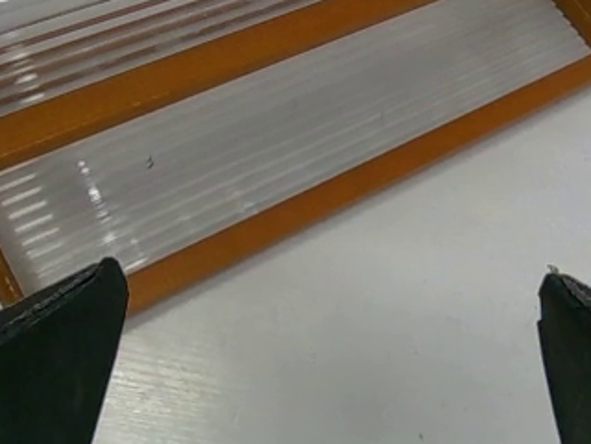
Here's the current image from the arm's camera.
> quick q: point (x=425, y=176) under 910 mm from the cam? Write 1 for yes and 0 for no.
1
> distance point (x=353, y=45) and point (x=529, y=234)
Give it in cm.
19.1 cm.
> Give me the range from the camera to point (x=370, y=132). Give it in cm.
51.2 cm.
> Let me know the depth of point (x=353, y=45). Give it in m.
0.541 m.
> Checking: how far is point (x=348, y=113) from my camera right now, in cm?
51.6 cm.
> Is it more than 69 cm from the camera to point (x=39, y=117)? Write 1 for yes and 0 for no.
0
